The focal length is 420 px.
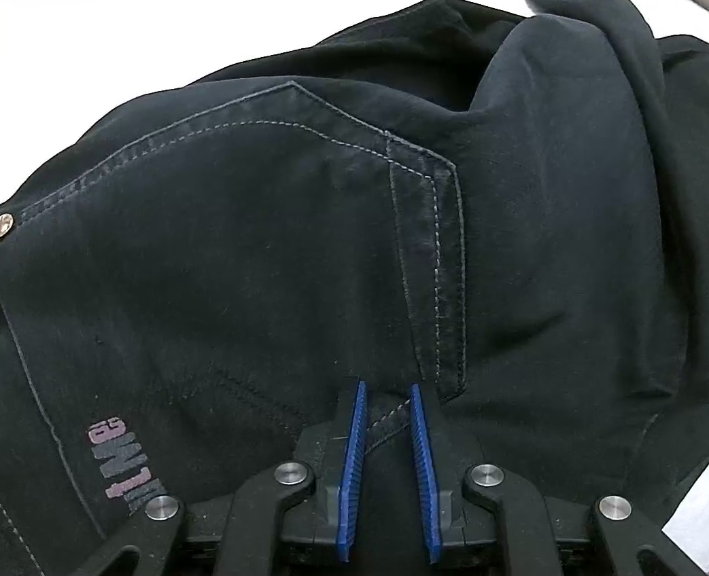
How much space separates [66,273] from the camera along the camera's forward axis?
0.391ft

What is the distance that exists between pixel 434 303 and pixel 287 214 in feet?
0.179

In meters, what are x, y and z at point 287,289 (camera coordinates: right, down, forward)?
(-0.021, 0.000, 0.129)

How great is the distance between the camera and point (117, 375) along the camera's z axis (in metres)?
0.118

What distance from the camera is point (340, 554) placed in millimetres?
65

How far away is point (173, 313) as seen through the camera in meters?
0.124

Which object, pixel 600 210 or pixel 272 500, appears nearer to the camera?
pixel 272 500

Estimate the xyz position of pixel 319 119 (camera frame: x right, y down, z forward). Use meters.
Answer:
(-0.013, -0.057, 0.136)

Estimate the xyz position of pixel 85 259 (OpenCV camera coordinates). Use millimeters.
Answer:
(-92, -10, 122)

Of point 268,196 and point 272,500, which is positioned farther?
point 268,196

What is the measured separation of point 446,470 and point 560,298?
0.084 metres

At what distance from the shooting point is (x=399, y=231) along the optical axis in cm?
13.2

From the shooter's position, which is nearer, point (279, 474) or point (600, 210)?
point (279, 474)

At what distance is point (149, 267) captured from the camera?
0.124m

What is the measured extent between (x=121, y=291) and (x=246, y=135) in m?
0.066

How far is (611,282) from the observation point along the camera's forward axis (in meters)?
0.139

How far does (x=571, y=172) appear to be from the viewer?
0.470 feet

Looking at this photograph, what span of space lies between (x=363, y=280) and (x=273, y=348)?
35 millimetres

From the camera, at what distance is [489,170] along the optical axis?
0.133 m

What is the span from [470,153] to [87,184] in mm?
133
